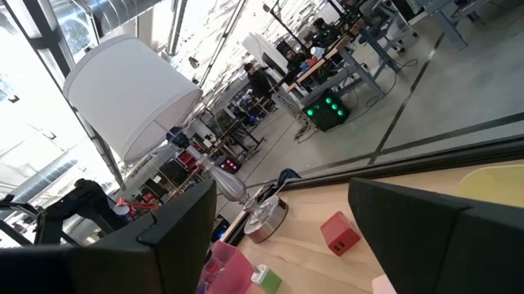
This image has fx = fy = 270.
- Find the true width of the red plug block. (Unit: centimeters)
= 5.3
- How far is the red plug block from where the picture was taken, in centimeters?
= 39.3
